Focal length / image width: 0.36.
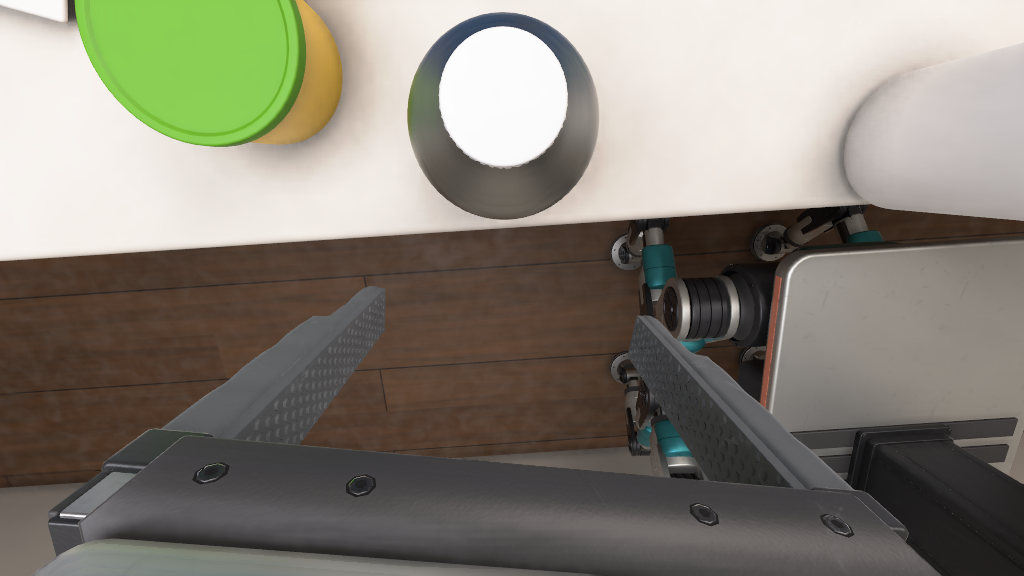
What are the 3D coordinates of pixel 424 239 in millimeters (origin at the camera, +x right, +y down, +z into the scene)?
(-232, -129, 1055)

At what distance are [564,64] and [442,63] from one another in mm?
50

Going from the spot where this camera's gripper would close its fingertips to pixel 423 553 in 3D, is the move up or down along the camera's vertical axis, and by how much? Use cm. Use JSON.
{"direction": "down", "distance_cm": 1.9}

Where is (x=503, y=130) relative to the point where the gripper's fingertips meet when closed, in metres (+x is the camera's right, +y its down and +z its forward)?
(-0.002, -0.070, -0.077)

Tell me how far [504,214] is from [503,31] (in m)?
0.080

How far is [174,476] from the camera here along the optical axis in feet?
0.207

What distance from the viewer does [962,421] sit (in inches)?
21.04

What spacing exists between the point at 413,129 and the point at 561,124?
7.8 centimetres

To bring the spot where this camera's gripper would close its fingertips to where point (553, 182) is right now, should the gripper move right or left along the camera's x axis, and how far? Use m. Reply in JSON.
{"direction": "right", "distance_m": 0.020}

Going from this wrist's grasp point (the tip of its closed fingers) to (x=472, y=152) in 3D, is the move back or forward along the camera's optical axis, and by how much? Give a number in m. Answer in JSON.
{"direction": "back", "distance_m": 0.075}

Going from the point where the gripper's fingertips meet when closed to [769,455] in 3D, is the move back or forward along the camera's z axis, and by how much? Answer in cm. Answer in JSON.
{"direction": "back", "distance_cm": 10.2}

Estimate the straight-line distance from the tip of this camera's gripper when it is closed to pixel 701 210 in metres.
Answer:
0.205

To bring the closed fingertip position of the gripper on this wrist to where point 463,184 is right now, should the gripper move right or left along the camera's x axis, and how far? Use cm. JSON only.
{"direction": "left", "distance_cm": 2.1}

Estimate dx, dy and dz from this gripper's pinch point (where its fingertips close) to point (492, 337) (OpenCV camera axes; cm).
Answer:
(-5.5, 12.3, 92.7)

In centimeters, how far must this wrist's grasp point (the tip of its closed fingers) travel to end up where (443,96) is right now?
11.5

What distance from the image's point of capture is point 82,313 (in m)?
1.093

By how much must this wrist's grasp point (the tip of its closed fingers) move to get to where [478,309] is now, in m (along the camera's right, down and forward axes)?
(-0.093, 0.042, 0.904)

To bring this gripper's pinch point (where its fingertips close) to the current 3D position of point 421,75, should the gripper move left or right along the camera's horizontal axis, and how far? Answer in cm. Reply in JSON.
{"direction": "left", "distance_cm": 3.8}

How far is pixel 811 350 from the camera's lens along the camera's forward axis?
504 mm

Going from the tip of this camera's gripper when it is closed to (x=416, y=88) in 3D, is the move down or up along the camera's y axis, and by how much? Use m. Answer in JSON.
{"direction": "up", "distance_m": 0.105}
